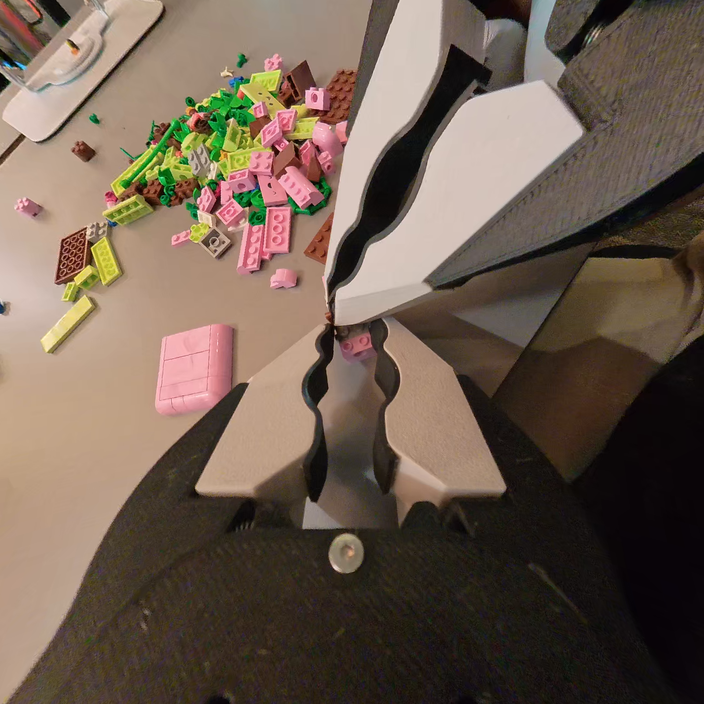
Query: which one is more distant point (347,448) or point (289,108)
Tell me briefly.
Result: Looks like point (289,108).
Query: How far is point (267,188) from me, looking through this camera? Answer in a sentence.
Result: It's about 20.1 centimetres away.
Query: Which is nearer to the camera, would you say: point (112,327) or point (572,565)? Tell me briefly.
Result: Point (572,565), I think.
Query: So how far is point (112,327) from point (456,430)? Tell me briefly.
Result: Somewhere around 24.4 centimetres.
Query: Could you estimate how far point (115,439) is from the camera? Answer in a sentence.
Result: Its depth is about 18.1 centimetres.
Query: depth of point (456,430)
Answer in a sentence.
Result: It's 7.8 centimetres away.
